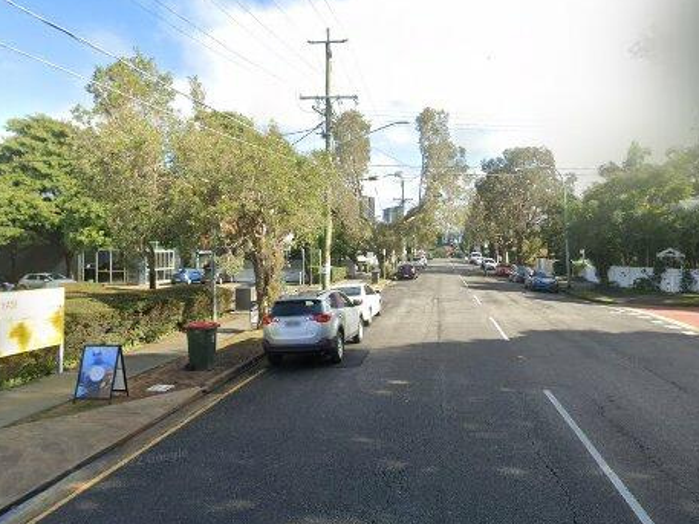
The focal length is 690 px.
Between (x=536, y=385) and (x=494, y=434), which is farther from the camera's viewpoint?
(x=536, y=385)

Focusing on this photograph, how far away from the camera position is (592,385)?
12359 millimetres

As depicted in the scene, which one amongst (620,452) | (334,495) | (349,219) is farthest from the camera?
(349,219)

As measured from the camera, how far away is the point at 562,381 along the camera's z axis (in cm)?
1281

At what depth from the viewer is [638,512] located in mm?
6137

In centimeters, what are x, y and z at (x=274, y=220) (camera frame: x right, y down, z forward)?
(-227, -125, 2091)

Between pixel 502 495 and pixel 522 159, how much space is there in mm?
75519

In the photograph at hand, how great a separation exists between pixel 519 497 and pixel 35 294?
10514mm

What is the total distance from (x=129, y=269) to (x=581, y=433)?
4665 cm

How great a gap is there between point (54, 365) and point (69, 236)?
2929 cm

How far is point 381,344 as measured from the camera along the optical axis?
1880 centimetres

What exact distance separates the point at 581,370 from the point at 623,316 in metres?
14.5

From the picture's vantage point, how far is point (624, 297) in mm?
37621

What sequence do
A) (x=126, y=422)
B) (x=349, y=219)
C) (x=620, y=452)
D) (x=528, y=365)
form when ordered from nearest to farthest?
(x=620, y=452), (x=126, y=422), (x=528, y=365), (x=349, y=219)

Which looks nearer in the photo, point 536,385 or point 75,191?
point 536,385

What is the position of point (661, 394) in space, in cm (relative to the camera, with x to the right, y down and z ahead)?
(523, 223, 1154)

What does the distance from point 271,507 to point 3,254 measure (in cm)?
5185

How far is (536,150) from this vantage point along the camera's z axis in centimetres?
7850

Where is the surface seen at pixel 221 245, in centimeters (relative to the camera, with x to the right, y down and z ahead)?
(-397, -53, 2141)

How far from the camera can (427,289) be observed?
47.4 meters

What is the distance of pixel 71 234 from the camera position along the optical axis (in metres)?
41.7

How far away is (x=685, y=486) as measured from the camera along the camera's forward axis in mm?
6847

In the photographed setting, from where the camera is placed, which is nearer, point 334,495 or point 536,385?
point 334,495
